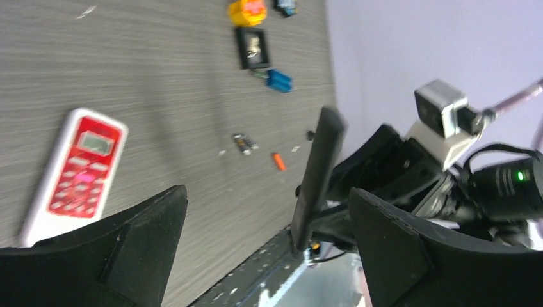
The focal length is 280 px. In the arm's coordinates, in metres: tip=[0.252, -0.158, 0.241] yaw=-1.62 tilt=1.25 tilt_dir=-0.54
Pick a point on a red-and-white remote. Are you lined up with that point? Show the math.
Red-and-white remote: pixel (70, 197)
Spot straight below the gripper: (92, 187)
Gap right in the picture ≈ -0.018 m
Gap up in the picture ≈ -0.010 m
Picture right, in the arm's axes = (cos(yaw), sin(yaw)) = (cos(-1.62), sin(-1.62)) = (-0.049, -0.999)
Picture up, in the arm's axes = (-sin(yaw), cos(yaw)) = (0.999, -0.049)
Move = gap right * picture right + gap up * picture up = -0.018 * (-0.049, -0.999) + (-0.010) * (0.999, -0.049) = (-0.009, 0.018) m
Goal = tip + move = (0.252, -0.158) + (-0.009, 0.018) = (0.243, -0.140) m
Distance to move = sqrt((-0.009)^2 + 0.018^2) = 0.02012 m
Lined up (within 0.02 m)? 0.02012 >= 0.02, so no
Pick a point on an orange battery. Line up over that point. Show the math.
Orange battery: pixel (278, 159)
Spot straight below the gripper: (92, 187)
Gap right in the picture ≈ 0.342 m
Gap up in the picture ≈ 0.057 m
Picture right, in the arm's axes = (cos(yaw), sin(yaw)) = (cos(-1.62), sin(-1.62)) = (-0.049, -0.999)
Picture up, in the arm's axes = (-sin(yaw), cos(yaw)) = (0.999, -0.049)
Move = gap right * picture right + gap up * picture up = 0.342 * (-0.049, -0.999) + 0.057 * (0.999, -0.049) = (0.040, -0.344) m
Goal = tip + move = (0.252, -0.158) + (0.040, -0.344) = (0.292, -0.502) m
Distance to move = sqrt(0.040^2 + (-0.344)^2) = 0.346 m
Already lined up (within 0.02 m)? 0.346 >= 0.02, so no
